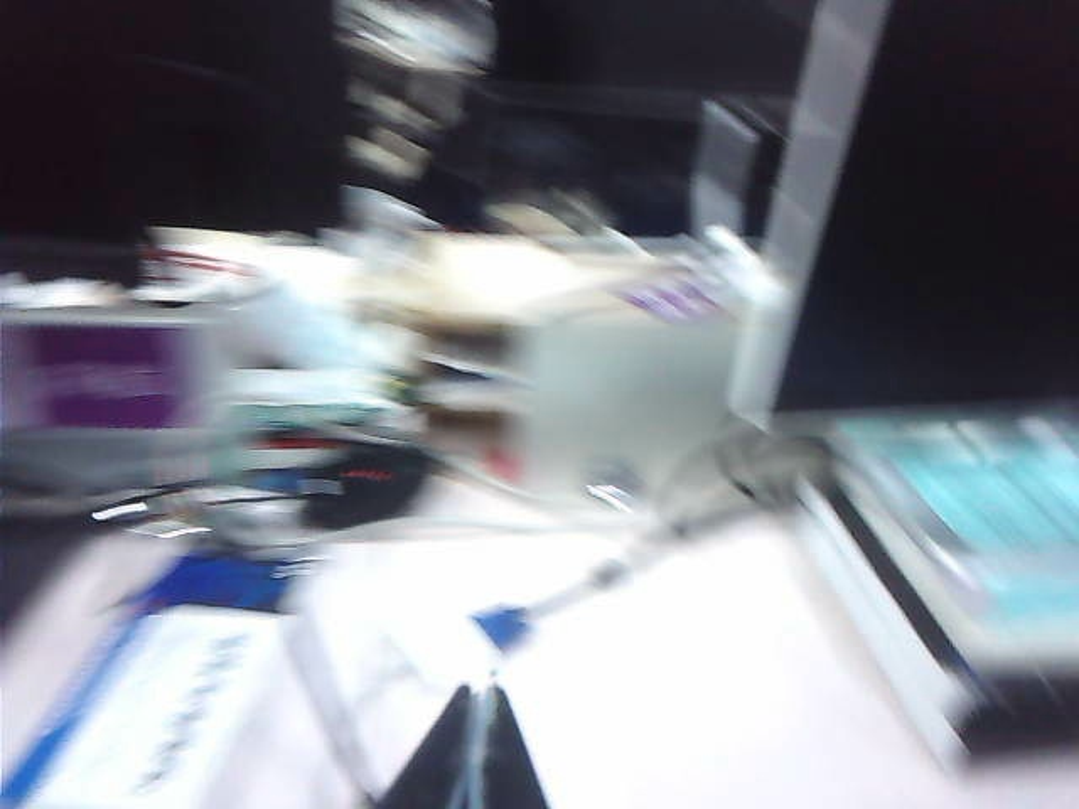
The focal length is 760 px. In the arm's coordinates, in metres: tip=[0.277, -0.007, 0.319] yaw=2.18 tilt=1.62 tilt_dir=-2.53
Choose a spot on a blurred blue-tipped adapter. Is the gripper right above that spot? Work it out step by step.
Blurred blue-tipped adapter: pixel (501, 624)
Spot straight below the gripper: below the image
Error right in the image ≈ -0.021 m
Error up in the image ≈ 0.307 m
Image right, in the arm's axes = (cos(yaw), sin(yaw)) = (cos(2.18), sin(2.18)) = (-0.572, 0.820)
Image up, in the arm's axes = (-sin(yaw), cos(yaw)) = (-0.820, -0.572)
Move = error right × image right + error up × image up = -0.021 × (-0.572, 0.820) + 0.307 × (-0.820, -0.572) = (-0.240, -0.193) m
New position = tip + move = (0.277, -0.007) + (-0.240, -0.193) = (0.037, -0.200) m
Length of the move = √((-0.240)² + (-0.193)²) = 0.308 m
Lined up (within 0.02 m)? 0.308 ≥ 0.02, so no
